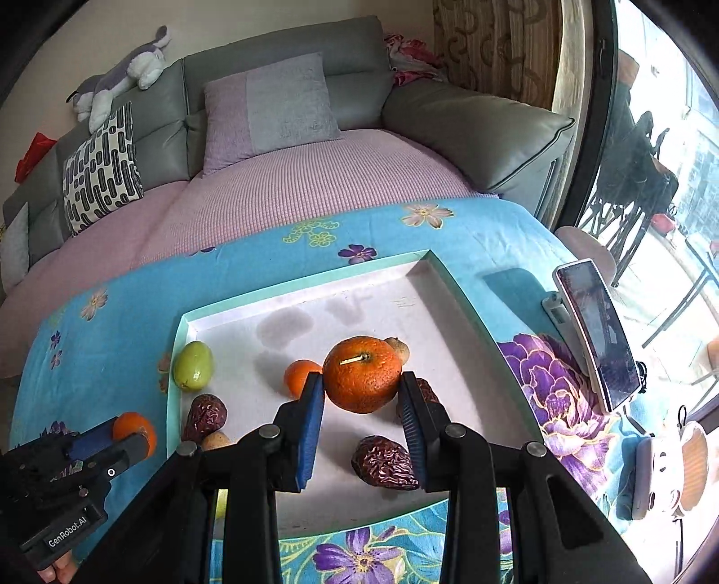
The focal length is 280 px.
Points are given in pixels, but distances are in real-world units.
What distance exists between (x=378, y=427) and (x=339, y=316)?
121 mm

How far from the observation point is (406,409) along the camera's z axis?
101 millimetres

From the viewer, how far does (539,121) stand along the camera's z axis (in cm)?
37.7

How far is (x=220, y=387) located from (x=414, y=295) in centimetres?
22.1

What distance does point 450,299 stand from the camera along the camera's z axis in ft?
0.896

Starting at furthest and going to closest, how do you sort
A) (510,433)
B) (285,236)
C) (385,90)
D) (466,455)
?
1. (385,90)
2. (285,236)
3. (510,433)
4. (466,455)

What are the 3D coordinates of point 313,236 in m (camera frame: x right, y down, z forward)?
(-0.063, -0.103, 0.377)

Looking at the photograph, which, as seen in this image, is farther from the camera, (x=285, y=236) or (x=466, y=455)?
(x=285, y=236)

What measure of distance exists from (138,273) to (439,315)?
1.587 ft

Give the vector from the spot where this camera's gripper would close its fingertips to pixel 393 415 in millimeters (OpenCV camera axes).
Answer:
(28, 51, 84)

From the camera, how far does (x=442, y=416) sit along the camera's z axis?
3.49 inches

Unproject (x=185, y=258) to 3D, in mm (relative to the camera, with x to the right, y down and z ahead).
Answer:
(-282, -83, 381)

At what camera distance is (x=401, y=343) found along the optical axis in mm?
231

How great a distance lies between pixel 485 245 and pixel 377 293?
0.566 feet

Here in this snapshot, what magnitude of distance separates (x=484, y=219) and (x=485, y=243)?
64mm

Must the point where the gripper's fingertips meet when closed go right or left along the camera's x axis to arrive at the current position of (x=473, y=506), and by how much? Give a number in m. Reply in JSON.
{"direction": "right", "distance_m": 0.026}

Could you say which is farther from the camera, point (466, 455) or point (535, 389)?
point (535, 389)

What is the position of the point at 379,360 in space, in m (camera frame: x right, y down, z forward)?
(0.009, 0.022, 0.114)

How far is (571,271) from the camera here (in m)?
0.226

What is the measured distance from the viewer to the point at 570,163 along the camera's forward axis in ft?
1.839

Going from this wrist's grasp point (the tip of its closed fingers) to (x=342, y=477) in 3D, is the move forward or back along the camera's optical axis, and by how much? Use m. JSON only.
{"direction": "forward", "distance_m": 0.055}

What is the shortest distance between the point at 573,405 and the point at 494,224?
28.4 centimetres

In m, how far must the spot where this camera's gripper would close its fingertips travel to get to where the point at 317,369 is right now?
0.086

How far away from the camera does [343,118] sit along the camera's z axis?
76.2 cm

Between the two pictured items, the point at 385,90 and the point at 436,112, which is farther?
the point at 385,90

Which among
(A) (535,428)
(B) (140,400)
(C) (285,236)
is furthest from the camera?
(C) (285,236)

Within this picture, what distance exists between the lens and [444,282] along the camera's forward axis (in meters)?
0.280
